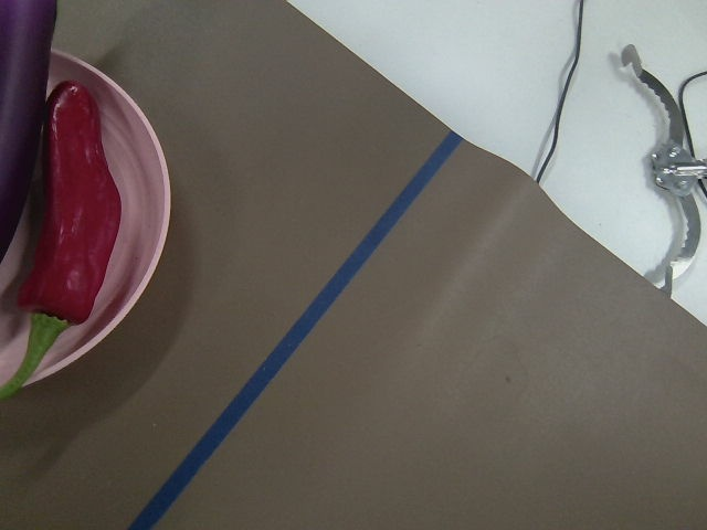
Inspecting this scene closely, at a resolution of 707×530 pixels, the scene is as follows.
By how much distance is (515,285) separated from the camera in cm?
33.2

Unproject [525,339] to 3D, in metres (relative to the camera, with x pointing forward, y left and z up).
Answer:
(0.325, -0.109, -0.046)

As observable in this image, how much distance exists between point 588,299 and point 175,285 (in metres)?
0.26

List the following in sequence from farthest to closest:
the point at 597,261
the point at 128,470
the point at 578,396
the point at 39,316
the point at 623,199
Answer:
1. the point at 623,199
2. the point at 597,261
3. the point at 578,396
4. the point at 128,470
5. the point at 39,316

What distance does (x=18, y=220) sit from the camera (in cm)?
27.1

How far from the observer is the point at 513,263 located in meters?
0.34

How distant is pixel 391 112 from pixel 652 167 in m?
0.29

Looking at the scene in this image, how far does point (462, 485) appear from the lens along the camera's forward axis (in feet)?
0.98

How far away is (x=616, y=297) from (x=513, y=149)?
0.595 ft

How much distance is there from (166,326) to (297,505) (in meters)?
0.12

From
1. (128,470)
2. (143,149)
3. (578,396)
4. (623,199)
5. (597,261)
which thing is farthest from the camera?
(623,199)

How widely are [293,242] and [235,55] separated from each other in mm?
135

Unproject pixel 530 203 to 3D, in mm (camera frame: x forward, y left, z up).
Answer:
(347, -120, 43)

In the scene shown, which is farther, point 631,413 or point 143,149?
point 631,413

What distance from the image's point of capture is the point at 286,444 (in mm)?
289

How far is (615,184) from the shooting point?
1.560ft

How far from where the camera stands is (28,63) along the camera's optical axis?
261mm

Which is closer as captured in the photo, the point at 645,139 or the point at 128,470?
the point at 128,470

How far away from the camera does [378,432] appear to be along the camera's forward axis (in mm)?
299

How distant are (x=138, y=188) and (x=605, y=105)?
433mm

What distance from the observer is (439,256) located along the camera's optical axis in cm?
32.9

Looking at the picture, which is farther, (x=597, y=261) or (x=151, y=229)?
(x=597, y=261)

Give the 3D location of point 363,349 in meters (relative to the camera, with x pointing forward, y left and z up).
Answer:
(0.308, -0.006, -0.050)
